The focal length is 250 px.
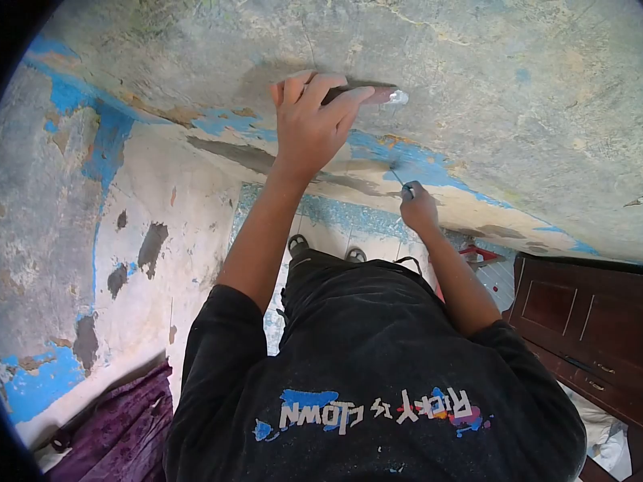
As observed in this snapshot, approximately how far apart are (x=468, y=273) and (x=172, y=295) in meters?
1.113

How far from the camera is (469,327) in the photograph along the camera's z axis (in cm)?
32.7

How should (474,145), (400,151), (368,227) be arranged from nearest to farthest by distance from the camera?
(474,145) → (400,151) → (368,227)

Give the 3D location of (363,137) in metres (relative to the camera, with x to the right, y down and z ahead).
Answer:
(0.079, -0.204, 0.452)

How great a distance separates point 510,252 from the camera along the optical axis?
140.6 cm

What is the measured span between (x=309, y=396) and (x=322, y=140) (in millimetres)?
257

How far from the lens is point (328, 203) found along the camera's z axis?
146.5 cm

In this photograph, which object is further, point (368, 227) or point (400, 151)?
point (368, 227)

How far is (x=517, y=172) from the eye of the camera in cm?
34.7

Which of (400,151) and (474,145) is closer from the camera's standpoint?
(474,145)

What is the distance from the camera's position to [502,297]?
37.79 inches

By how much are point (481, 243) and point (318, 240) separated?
1.080 metres

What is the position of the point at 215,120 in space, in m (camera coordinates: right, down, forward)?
(-0.257, -0.285, 0.499)

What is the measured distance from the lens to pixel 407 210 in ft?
1.564

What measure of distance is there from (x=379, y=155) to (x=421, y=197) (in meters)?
0.136

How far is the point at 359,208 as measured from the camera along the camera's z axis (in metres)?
1.466

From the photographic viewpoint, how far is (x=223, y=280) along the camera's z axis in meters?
0.319

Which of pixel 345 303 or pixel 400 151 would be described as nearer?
pixel 345 303

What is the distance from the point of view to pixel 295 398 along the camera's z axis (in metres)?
0.188

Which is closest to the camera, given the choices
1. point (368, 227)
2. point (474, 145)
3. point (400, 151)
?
point (474, 145)

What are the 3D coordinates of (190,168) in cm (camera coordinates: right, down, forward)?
(-56.6, -31.0, 92.0)

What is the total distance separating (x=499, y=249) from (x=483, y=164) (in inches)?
55.55

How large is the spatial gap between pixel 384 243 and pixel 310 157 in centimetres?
123.4
